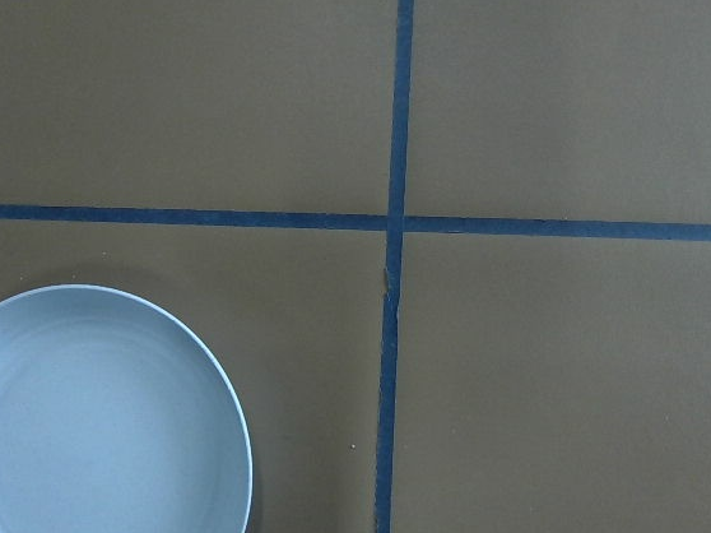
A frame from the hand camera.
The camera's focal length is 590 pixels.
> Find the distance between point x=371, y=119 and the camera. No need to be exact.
38 cm.
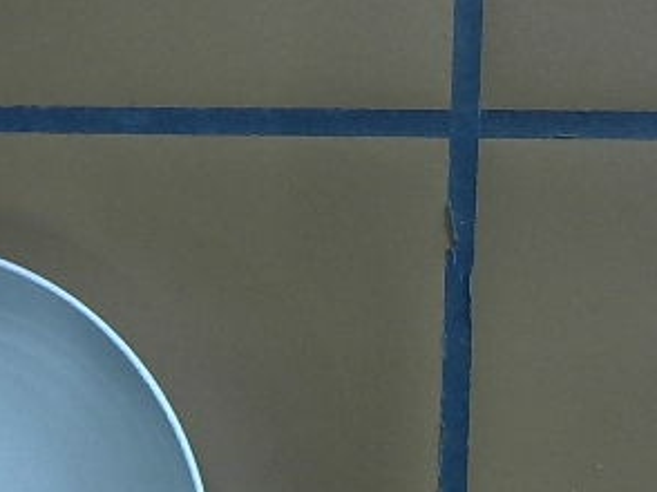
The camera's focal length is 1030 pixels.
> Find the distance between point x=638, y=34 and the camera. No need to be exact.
36 cm.
